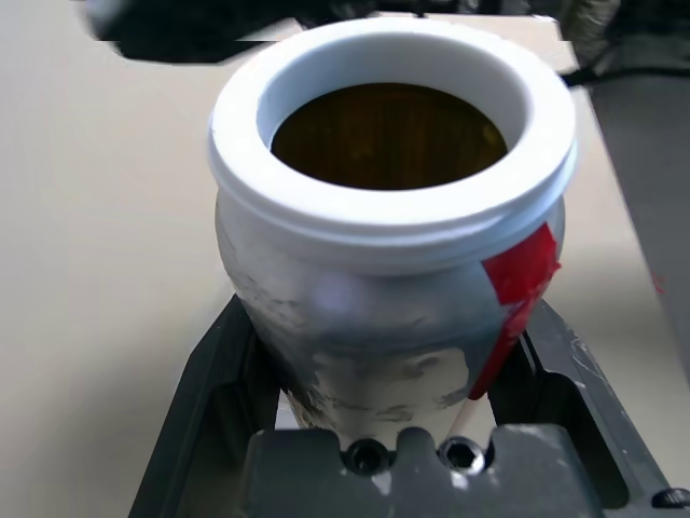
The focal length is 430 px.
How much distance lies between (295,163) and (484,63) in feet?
0.122

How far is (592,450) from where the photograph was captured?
0.067 meters

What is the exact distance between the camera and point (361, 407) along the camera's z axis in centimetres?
8.1

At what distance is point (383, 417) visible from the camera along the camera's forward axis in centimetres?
8.4

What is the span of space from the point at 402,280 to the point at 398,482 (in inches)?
1.06

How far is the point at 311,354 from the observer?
70 mm

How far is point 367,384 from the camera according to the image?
0.238 ft

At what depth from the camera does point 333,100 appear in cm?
7.9

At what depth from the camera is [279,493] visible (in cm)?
5.6

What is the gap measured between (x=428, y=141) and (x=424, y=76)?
0.013m

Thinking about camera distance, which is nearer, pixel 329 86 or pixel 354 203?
pixel 354 203

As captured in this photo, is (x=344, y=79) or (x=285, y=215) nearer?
(x=285, y=215)

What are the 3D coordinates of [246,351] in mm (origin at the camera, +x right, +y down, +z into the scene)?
(-19, 18, 84)

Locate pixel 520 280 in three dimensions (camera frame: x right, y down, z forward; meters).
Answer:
(0.025, 0.003, 0.061)

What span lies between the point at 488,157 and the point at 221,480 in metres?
0.076

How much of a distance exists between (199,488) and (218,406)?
0.013 m

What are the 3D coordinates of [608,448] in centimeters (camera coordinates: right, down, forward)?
(3.9, 2.8, 6.3)

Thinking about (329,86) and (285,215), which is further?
(329,86)

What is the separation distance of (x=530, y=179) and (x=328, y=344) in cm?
3.6

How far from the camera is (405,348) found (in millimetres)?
63

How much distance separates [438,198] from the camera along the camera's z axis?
5.2 centimetres
